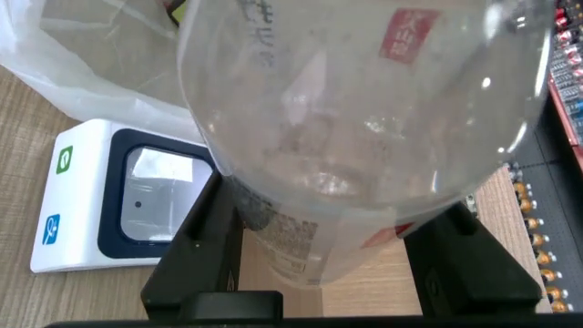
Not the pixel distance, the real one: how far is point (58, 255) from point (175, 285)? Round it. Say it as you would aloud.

Six inches.

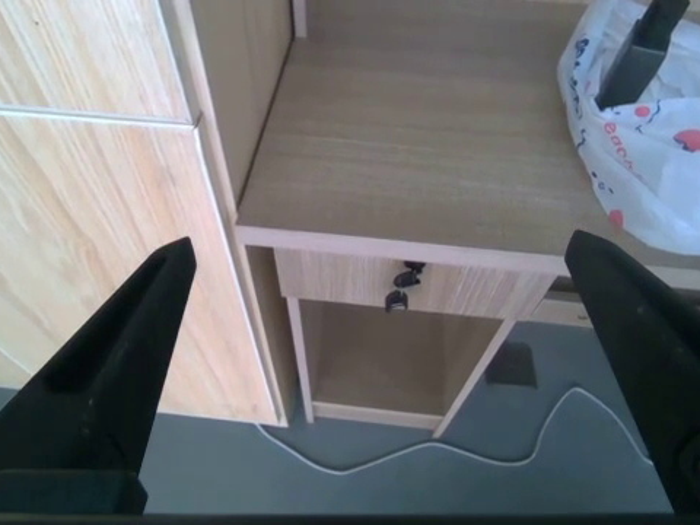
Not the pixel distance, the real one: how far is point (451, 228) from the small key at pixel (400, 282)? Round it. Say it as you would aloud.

Three inches.

